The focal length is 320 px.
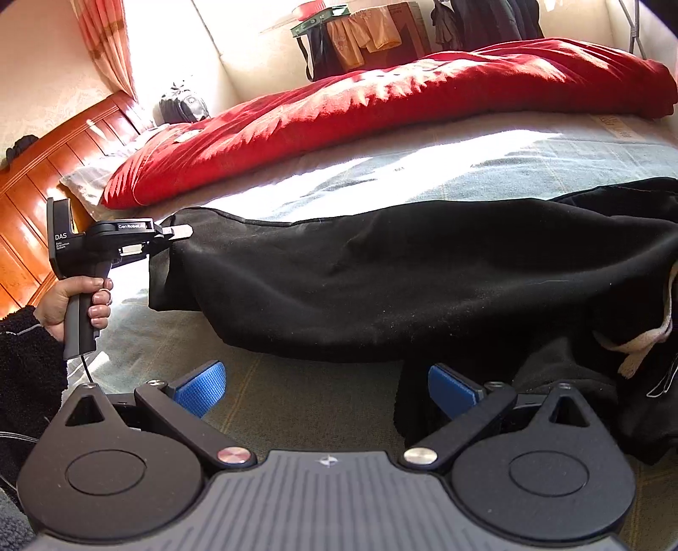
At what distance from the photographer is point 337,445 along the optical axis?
0.20 metres

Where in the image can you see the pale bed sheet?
[296,403]

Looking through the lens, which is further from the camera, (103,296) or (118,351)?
(118,351)

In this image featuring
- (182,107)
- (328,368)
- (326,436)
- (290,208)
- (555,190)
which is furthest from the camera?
(182,107)

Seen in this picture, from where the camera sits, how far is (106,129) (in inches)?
42.50

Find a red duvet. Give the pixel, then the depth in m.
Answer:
(382,98), 0.542 m

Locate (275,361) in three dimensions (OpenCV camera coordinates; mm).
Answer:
(-48, 62, 272)

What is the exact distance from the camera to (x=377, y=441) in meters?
0.19

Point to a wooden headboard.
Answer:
[42,170]

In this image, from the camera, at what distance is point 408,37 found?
1.23m

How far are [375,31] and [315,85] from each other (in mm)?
832

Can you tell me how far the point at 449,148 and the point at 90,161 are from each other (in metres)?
1.42

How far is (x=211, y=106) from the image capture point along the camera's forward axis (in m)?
1.90

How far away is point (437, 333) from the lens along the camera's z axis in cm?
14.9

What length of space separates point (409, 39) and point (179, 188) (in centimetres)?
141.9

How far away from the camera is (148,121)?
1.32 m

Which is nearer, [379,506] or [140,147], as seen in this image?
[379,506]

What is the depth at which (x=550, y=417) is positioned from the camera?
0.06 metres

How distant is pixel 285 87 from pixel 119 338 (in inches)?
91.04

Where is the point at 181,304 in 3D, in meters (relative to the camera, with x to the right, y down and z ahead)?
(-0.168, 0.014, 0.330)
